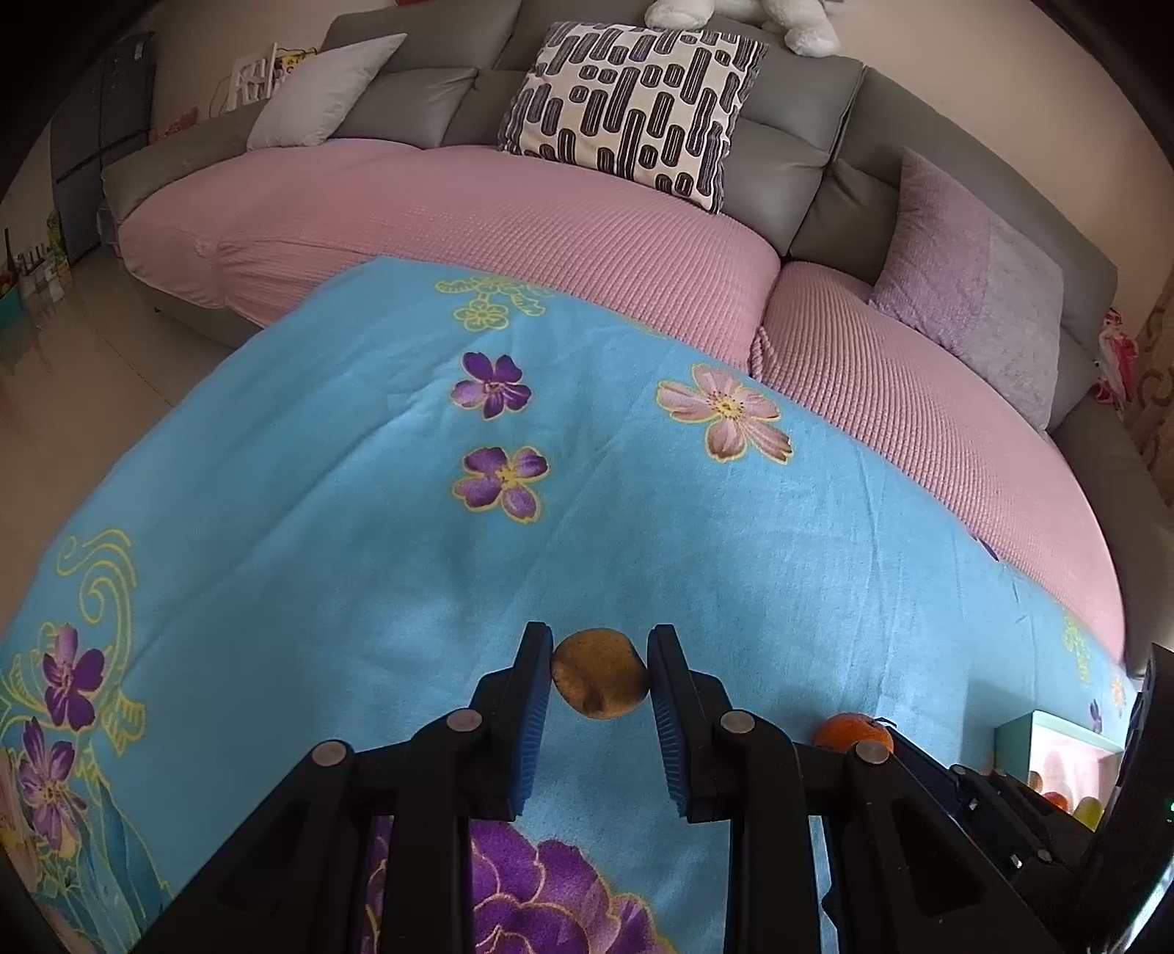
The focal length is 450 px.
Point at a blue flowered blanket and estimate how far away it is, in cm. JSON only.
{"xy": [514, 558], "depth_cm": 17.4}
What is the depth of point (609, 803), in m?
0.131
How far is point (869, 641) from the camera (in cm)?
19.0
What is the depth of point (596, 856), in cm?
11.9
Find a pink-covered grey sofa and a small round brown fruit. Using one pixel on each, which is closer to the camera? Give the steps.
Pink-covered grey sofa: at (514, 213), depth ≈ 38.8 cm
Small round brown fruit: at (600, 674), depth ≈ 10.9 cm
Depths: 10.9 < 38.8
Answer: small round brown fruit
